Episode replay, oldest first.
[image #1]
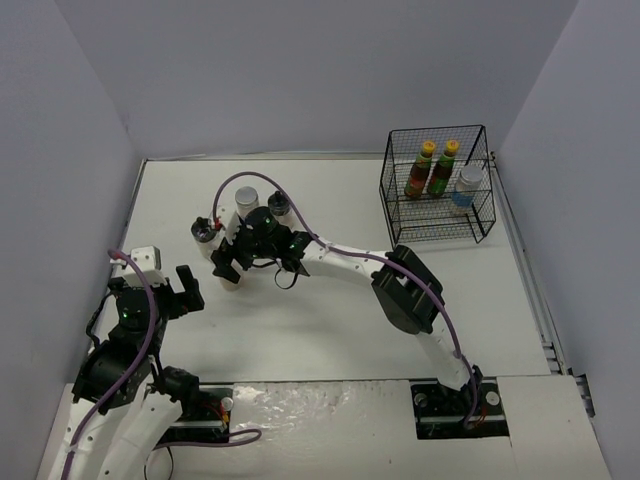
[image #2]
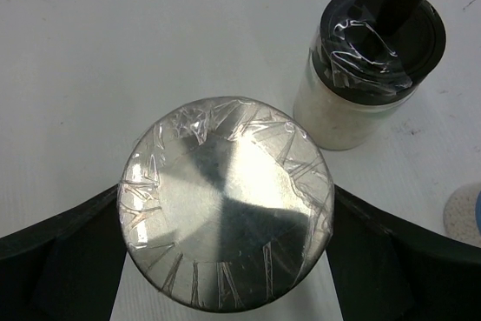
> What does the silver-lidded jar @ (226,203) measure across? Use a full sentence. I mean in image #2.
Side to side, the width of the silver-lidded jar @ (226,203) is about 6.6 cm.
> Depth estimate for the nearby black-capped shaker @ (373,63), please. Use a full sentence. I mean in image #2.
The nearby black-capped shaker @ (373,63) is at a depth of 16.0 cm.
